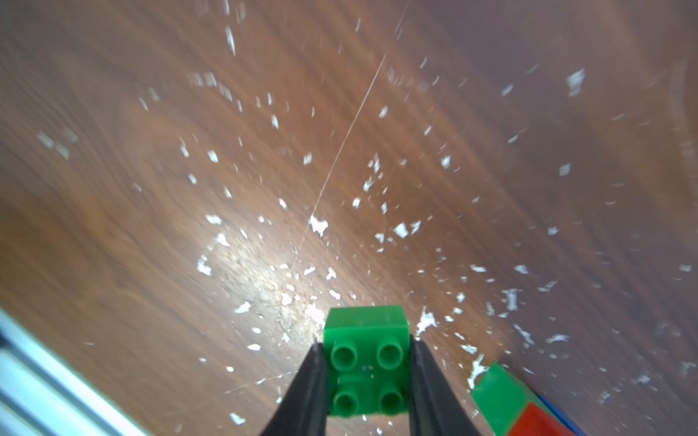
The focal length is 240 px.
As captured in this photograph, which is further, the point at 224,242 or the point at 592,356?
the point at 592,356

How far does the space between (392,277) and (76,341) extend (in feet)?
0.757

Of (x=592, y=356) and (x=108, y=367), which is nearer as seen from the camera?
(x=108, y=367)

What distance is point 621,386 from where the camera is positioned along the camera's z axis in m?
0.200

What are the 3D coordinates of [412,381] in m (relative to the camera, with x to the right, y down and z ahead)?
(0.018, 0.051, 0.082)

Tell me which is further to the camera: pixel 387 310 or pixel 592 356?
pixel 592 356

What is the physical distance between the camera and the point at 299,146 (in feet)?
0.576

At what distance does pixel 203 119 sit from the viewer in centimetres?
17.1

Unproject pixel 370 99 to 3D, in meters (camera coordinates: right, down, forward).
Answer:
(0.007, -0.082, 0.177)

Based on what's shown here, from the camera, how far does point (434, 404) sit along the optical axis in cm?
6.5

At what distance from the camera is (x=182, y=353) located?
0.585 ft

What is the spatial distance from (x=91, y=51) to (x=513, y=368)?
1.224ft

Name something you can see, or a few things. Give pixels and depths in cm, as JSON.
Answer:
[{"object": "wooden table", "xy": [264, 169], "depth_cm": 17.5}, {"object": "giraffe", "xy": [506, 400], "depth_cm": 16.6}]

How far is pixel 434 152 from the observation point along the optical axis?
18.2cm

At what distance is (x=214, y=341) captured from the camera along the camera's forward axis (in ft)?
0.587

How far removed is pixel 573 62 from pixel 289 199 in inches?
9.19

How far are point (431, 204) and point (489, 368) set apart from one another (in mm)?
129

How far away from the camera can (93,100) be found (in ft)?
0.548
